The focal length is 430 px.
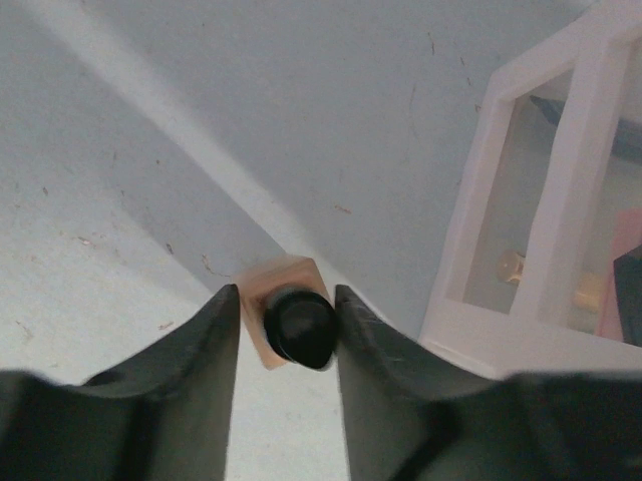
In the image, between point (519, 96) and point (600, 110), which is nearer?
point (600, 110)

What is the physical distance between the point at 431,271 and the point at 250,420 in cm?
12.1

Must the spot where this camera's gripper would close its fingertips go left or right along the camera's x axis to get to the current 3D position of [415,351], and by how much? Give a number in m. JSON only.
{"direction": "right", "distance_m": 0.031}

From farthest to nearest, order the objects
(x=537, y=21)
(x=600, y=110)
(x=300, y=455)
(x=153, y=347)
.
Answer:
(x=537, y=21)
(x=300, y=455)
(x=600, y=110)
(x=153, y=347)

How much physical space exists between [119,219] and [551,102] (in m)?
0.240

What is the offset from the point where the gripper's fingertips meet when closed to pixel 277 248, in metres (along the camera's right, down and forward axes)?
(-0.010, -0.015, 0.066)

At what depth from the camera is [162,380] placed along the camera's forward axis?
6.9 cm

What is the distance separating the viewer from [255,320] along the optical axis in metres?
0.137

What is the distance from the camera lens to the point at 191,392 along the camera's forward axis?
0.227 feet

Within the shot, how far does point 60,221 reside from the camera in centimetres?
19.2

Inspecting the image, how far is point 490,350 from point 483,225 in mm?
86

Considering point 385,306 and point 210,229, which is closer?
point 210,229

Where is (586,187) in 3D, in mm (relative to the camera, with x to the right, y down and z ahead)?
(96, -19, 163)

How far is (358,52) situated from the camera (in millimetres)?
225

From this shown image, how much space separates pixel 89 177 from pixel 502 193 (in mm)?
214

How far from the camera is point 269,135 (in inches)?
8.43

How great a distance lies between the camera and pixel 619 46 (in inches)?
6.59

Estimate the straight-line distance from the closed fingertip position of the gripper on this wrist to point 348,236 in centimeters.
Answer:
8.2

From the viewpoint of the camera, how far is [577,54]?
18.2 centimetres

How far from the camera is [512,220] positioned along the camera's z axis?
0.246 metres

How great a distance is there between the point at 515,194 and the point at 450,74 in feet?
0.246

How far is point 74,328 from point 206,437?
0.479ft

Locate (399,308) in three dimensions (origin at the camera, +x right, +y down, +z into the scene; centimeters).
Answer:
(4.1, 3.6, 23.0)

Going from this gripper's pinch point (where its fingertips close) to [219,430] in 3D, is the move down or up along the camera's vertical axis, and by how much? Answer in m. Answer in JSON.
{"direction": "down", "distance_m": 0.026}

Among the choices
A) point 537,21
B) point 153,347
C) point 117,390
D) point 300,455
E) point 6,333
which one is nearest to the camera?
point 117,390

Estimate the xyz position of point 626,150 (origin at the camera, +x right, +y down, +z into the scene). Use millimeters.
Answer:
(178, -52, 263)
